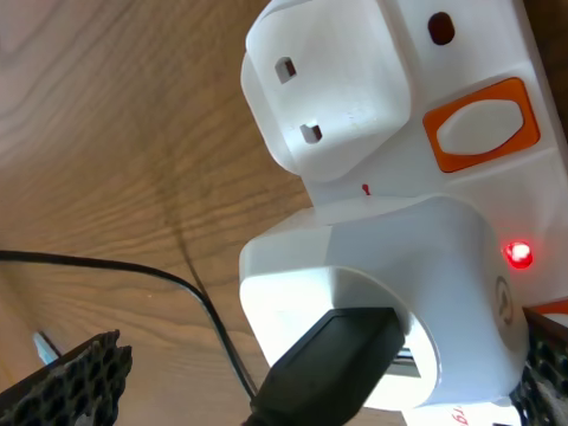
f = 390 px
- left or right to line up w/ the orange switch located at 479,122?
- right
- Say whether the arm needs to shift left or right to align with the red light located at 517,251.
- right
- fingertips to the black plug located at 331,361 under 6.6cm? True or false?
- true
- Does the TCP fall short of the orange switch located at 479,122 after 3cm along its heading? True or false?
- false
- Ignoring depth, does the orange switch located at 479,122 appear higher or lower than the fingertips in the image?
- higher
